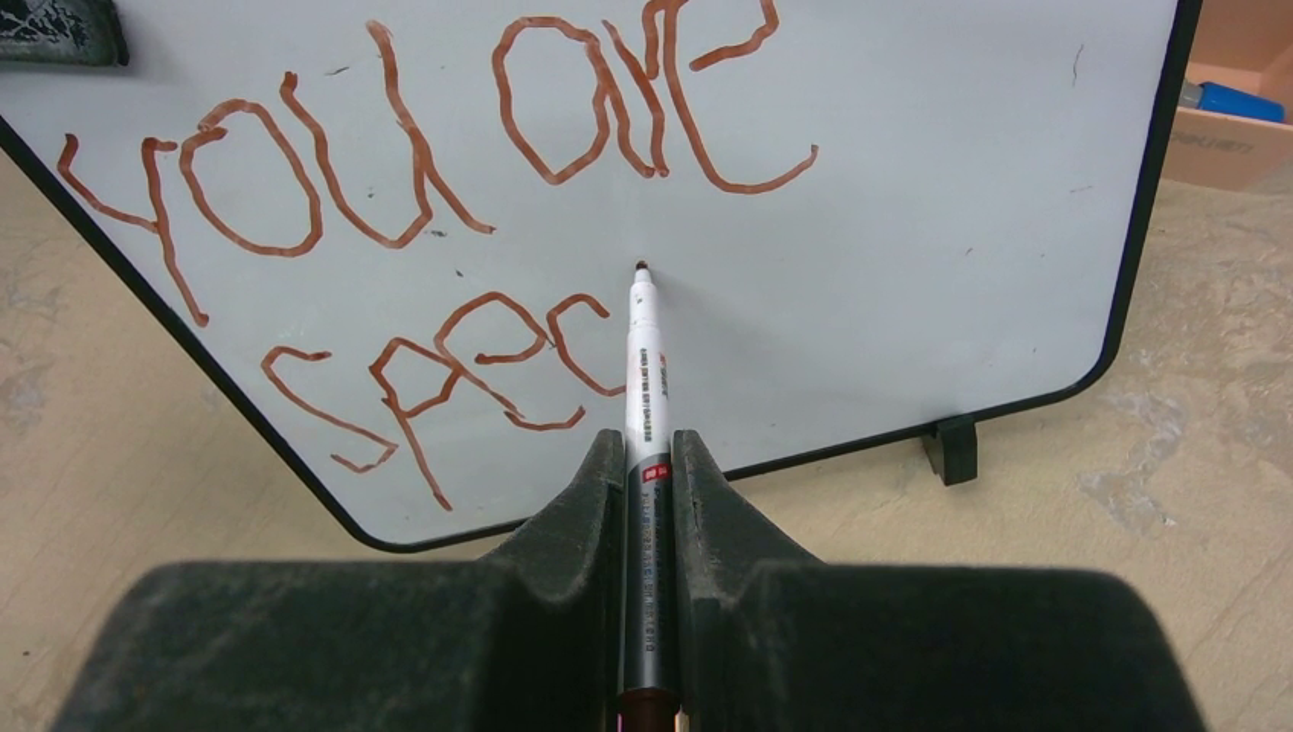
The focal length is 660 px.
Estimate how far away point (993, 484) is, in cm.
26.8
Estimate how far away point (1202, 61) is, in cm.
29.8
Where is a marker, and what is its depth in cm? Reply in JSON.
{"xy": [644, 458], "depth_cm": 12.4}
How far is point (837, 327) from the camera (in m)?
0.22
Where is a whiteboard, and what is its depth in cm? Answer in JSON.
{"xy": [362, 179], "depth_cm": 17.7}
